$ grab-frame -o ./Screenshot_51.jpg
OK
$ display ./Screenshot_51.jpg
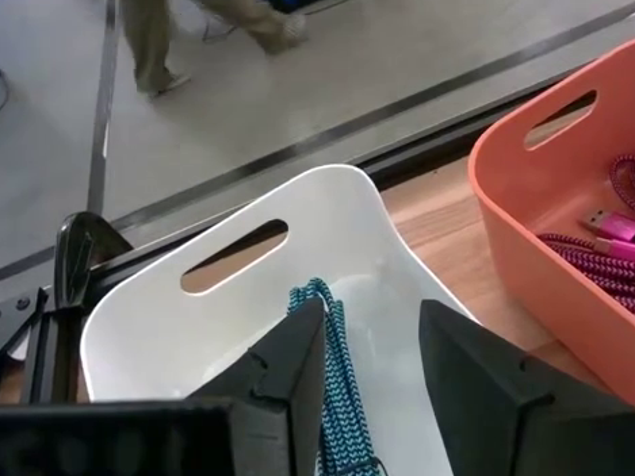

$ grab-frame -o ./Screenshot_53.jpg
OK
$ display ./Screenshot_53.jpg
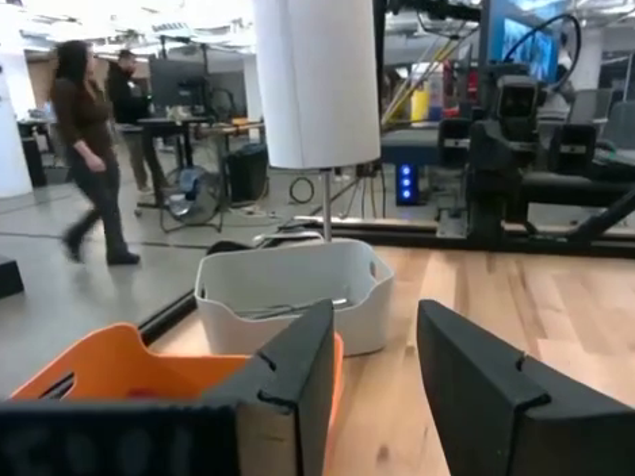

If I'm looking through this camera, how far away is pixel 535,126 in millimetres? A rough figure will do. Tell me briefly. 504 mm or so.
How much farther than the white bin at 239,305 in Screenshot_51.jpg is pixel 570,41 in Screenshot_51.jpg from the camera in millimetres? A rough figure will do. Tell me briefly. That's about 1450 mm.
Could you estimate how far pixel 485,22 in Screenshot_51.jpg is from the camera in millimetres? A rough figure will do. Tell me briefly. It's about 1898 mm away.
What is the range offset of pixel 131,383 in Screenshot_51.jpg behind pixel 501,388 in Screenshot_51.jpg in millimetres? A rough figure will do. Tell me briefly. Roughly 124 mm.
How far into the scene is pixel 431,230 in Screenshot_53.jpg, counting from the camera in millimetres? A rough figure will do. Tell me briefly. 583 mm from the camera.
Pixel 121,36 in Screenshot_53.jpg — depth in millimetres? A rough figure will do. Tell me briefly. Somewhere near 4345 mm.
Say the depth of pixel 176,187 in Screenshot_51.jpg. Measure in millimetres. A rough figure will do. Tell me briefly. Close to 1754 mm.
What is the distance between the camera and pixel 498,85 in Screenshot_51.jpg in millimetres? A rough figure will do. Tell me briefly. Close to 1615 mm.
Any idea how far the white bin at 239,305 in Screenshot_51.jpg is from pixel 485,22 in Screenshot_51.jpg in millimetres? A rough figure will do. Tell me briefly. Close to 2095 mm.
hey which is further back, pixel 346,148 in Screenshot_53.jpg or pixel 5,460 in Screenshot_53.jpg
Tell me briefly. Pixel 346,148 in Screenshot_53.jpg sits farther back.
